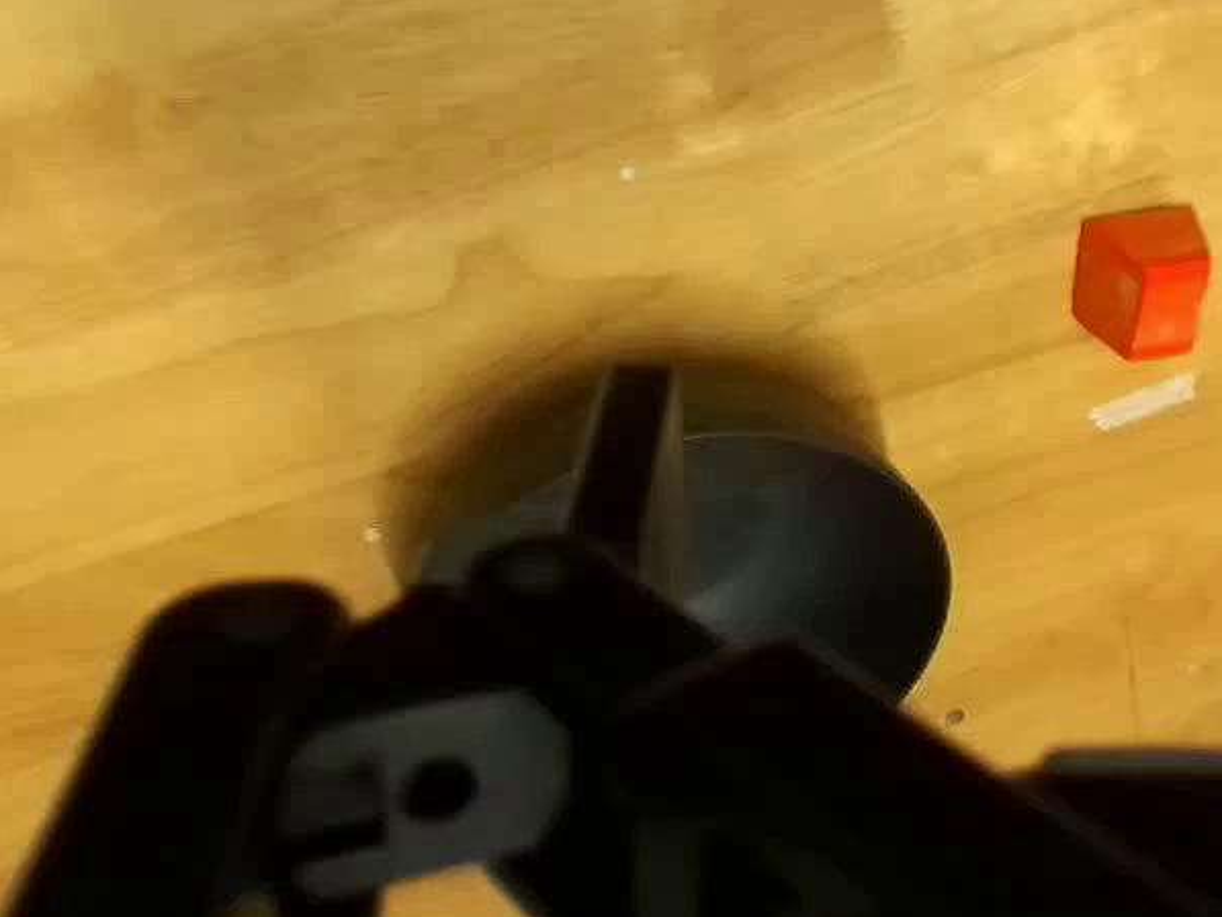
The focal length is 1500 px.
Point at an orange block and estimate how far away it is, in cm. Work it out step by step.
Pixel: (1137, 281)
Edge pixels: (1140, 211), (1140, 359)
Size in the image = 359 − 211 = 148 px
Real size ≈ 4.8 cm
Distance from the camera = focal length × real size ÷ size in the image = 1500 × 4.8 ÷ 148 = 48.6 cm
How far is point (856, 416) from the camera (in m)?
0.517
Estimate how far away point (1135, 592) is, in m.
0.607
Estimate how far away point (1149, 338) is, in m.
0.493
